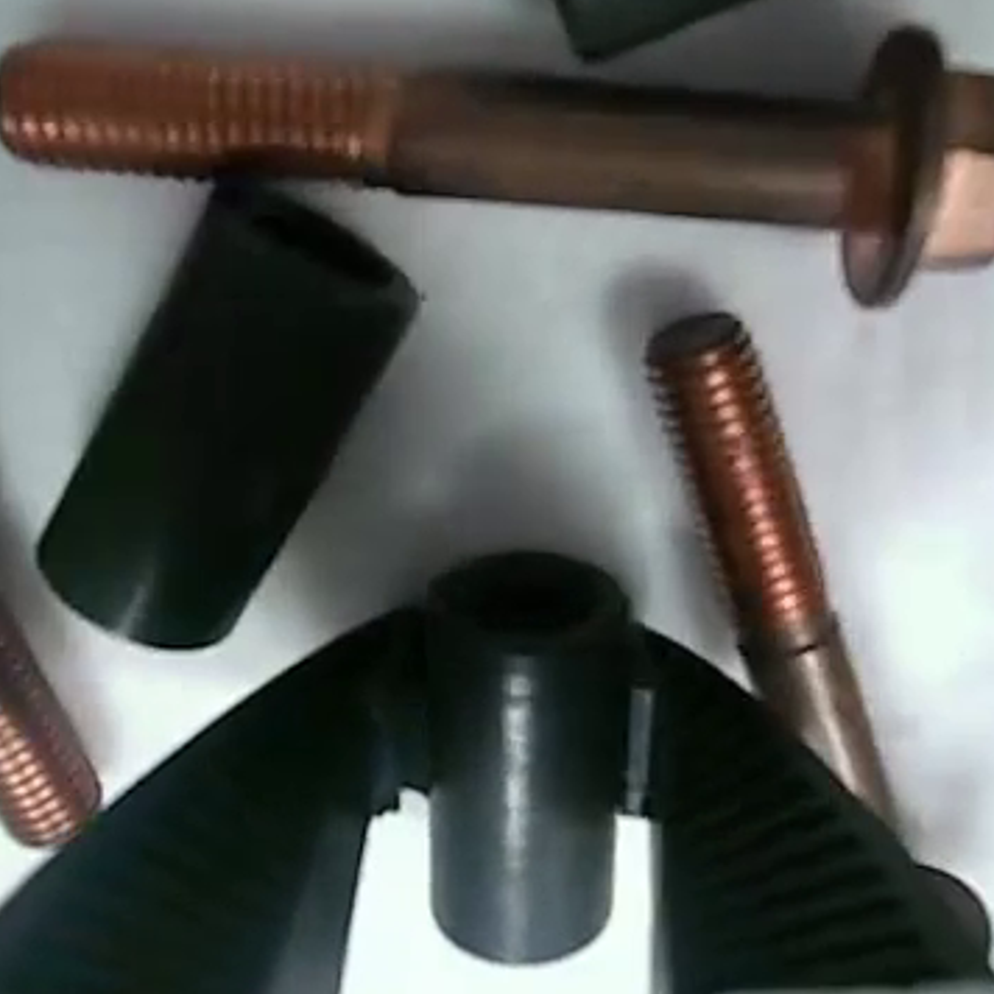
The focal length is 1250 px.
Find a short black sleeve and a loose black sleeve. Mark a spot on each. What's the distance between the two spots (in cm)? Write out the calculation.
Short black sleeve: at (517, 774), depth ~ 10.8 cm
Loose black sleeve: at (227, 423), depth ~ 10.1 cm
Offset in the image plane ~ 3.8 cm
Depth offset = 10.8 - 10.1 = 0.7 cm
Distance = sqrt(offset in the image plane**2 + depth offset**2) = sqrt(3.8**2 + 0.7**2) = 3.9 cm
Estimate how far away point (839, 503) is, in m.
0.116
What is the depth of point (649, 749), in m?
0.112
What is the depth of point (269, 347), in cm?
9.8
